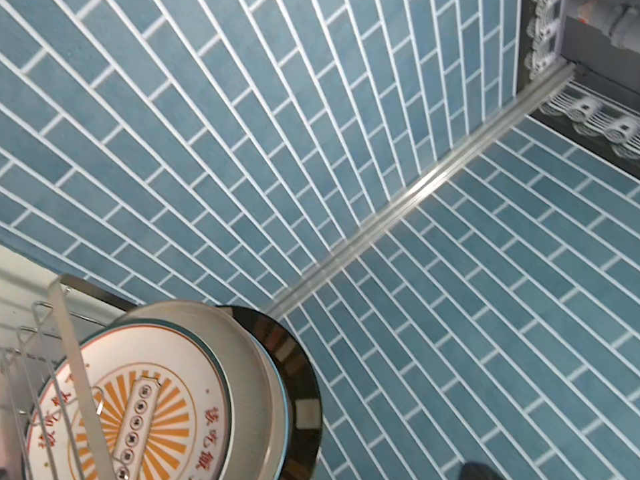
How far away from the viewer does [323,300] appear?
1.02 m

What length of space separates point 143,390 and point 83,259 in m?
0.34

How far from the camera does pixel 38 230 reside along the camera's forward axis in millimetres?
560

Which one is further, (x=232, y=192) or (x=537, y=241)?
(x=537, y=241)

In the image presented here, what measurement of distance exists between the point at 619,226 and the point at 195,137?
74.8cm

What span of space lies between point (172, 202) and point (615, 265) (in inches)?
29.63

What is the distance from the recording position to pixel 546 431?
2.653ft

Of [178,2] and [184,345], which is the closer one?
[184,345]

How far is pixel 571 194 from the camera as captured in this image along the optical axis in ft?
3.10

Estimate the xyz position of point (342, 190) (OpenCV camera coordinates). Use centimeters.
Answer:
(3.4, -9.0, 91.0)

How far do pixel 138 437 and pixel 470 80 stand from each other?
826mm

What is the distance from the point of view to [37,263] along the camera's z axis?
58.3cm

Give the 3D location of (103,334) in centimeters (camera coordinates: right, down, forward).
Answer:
(-20.9, 8.5, 40.2)

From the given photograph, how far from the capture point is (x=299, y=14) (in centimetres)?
59.8

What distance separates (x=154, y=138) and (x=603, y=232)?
0.79 meters

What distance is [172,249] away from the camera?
2.415 feet

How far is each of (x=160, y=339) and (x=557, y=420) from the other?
67.8 cm

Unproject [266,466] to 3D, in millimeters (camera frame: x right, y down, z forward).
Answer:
(-47, 172, 370)

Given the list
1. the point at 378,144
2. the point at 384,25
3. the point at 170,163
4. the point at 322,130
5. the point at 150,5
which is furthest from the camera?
the point at 378,144

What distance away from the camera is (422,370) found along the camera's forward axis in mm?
899

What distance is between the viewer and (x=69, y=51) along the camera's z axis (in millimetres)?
449

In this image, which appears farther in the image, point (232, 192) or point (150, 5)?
point (232, 192)

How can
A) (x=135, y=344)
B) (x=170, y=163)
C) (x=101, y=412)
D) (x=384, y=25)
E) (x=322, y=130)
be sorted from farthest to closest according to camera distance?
(x=322, y=130) > (x=384, y=25) > (x=170, y=163) > (x=135, y=344) > (x=101, y=412)
